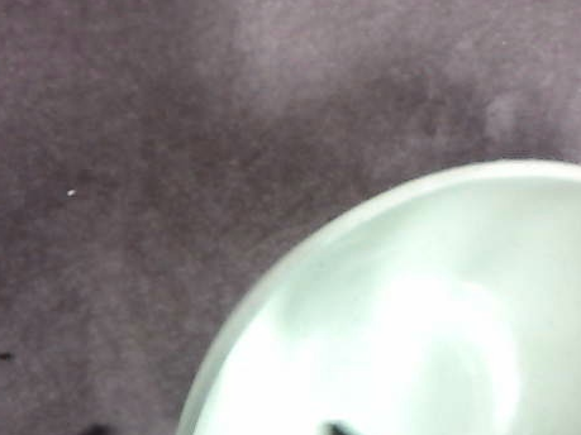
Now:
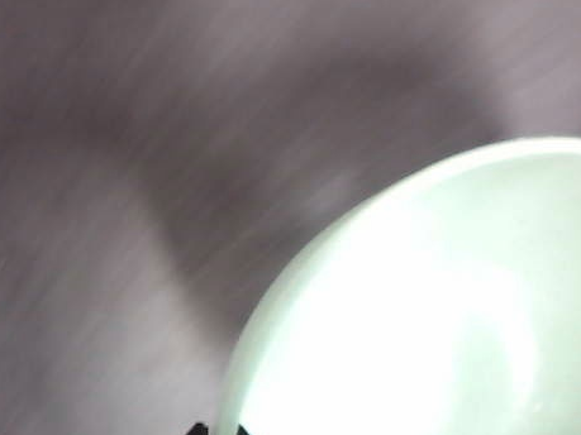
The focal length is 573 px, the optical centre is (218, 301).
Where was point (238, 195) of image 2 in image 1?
[392, 104]
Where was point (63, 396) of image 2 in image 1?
[151, 359]
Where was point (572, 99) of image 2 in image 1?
out of view
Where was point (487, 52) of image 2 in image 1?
out of view
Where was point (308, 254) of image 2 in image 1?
moved
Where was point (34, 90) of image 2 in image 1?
out of view
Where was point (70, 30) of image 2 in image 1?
out of view
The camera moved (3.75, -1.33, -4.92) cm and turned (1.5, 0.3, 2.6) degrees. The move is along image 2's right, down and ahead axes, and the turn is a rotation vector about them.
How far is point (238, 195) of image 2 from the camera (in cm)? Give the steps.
Match in image 1: (392, 104)
Lens distortion: small
With the camera's turn undone = (392, 104) rotated by (-1.5, -0.3, -2.6) degrees = (379, 113)
Shift in x = 379 - 238 = 141 px
Pixels from centre = 379 - 218 = 161 px
Depth = (focal length × move right - pixels from centre × move ahead) / shift = (573 × 3.75 - 161 × (-4.92)) / 141 = (2148.75 - (-792.12)) / 141 = 2940.87 / 141 = 20.9 cm
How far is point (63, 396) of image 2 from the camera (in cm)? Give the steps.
Match in image 1: (151, 359)
Lens distortion: small
With the camera's turn undone = (151, 359) rotated by (-1.5, -0.3, -2.6) degrees = (151, 377)
Shift in x = 151 - 63 = 88 px
Pixels from centre = 151 - 218 = -67 px
Depth = (focal length × move right - pixels from centre × move ahead) / shift = (573 × 3.75 - (-67) × (-4.92)) / 88 = (2148.75 - 329.64) / 88 = 1819.11 / 88 = 20.7 cm
